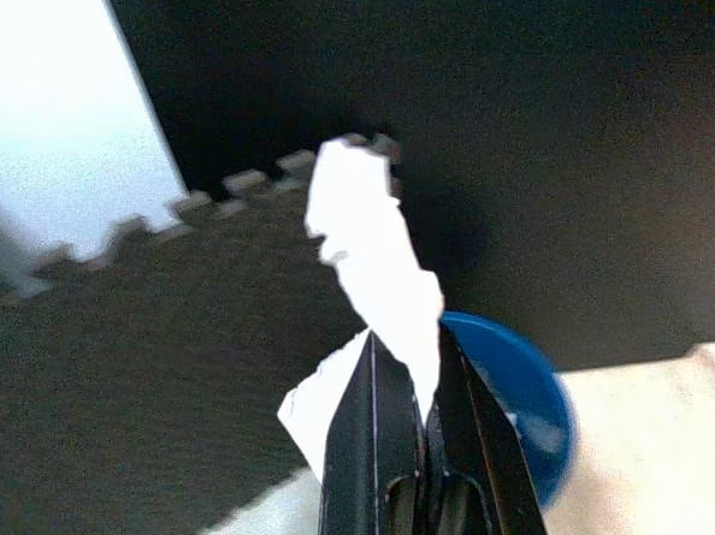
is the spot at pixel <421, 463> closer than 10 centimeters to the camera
yes
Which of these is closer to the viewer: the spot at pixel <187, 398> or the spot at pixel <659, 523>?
spot at pixel <187, 398>
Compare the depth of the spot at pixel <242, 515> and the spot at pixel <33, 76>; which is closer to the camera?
spot at pixel <33, 76>
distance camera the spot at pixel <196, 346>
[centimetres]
45.6
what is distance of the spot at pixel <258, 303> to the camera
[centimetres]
46.7
